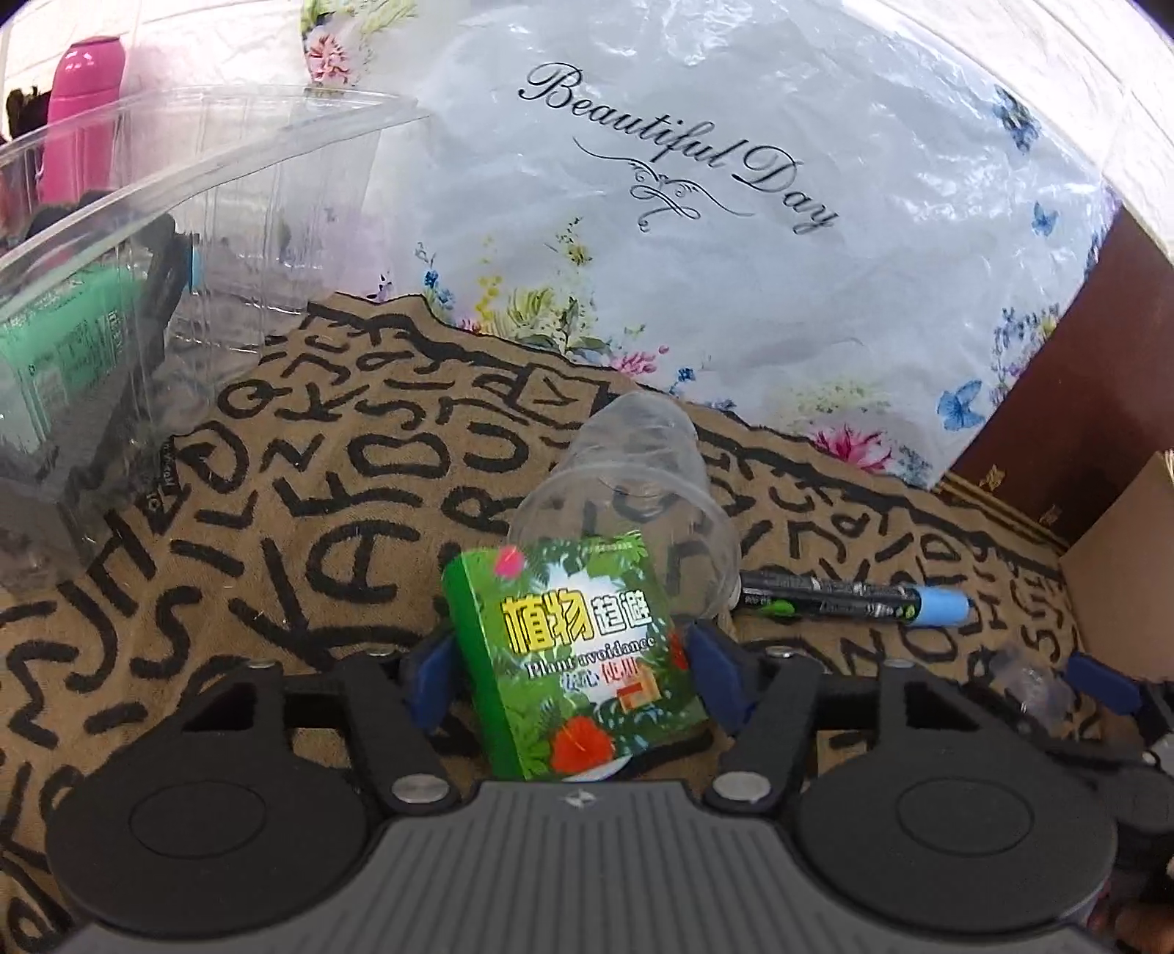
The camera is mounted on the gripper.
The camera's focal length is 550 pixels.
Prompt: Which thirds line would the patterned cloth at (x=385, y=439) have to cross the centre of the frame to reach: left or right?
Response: right

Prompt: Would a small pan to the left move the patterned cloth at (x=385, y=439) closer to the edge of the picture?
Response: no

